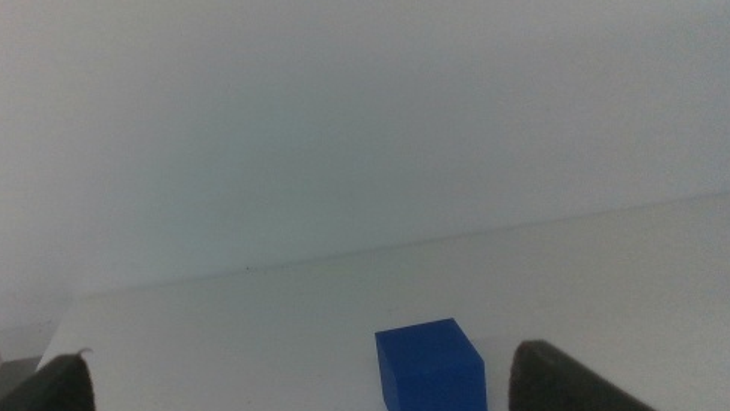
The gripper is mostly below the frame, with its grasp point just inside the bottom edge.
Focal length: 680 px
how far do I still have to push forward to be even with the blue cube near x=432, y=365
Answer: 22 centimeters.
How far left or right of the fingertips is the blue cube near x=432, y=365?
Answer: Right 8 centimeters.
